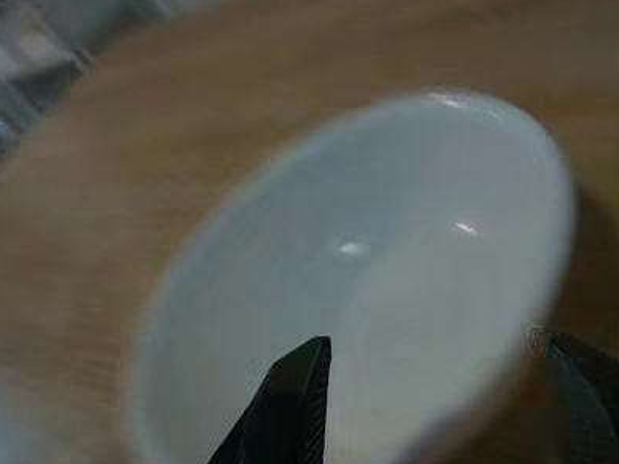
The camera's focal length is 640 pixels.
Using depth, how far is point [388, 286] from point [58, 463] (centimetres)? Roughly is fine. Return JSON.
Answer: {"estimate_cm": 19}
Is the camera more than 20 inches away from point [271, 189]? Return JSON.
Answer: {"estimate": false}
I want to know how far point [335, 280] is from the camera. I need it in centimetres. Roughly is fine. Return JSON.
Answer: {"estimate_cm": 24}
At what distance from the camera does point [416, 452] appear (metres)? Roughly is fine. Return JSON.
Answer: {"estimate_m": 0.13}
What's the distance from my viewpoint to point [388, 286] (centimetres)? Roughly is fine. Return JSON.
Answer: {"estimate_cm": 23}
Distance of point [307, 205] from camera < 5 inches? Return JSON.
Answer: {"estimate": false}
